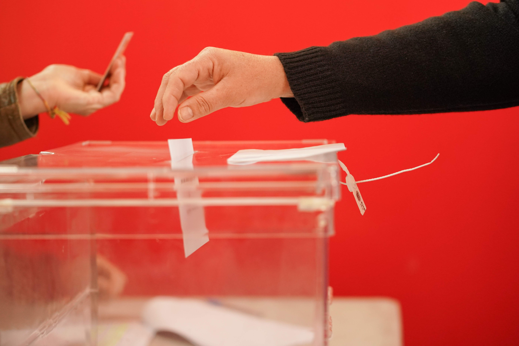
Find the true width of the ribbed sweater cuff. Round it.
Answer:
Somewhere near 10cm.
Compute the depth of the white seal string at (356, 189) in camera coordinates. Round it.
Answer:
It's about 72cm away.
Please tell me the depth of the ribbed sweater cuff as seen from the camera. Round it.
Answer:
That's 80cm.
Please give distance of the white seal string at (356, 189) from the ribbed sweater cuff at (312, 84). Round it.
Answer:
That's roughly 16cm.
